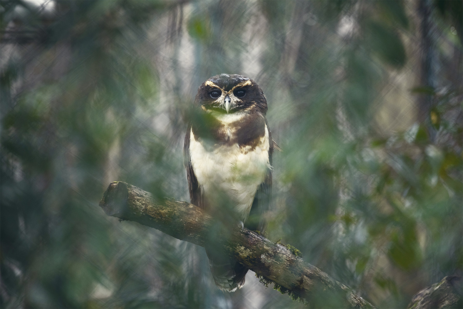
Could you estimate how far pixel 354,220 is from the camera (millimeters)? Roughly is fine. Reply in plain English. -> From the viewpoint of this photo, pixel 354,220 is 1068 mm away.
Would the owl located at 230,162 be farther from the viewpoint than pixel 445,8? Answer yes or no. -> Yes
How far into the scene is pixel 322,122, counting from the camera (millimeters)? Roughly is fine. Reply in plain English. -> The picture puts pixel 322,122 at a depth of 820 mm.
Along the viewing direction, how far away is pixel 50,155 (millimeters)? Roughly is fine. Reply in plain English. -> Pixel 50,155 sits 897 mm from the camera.
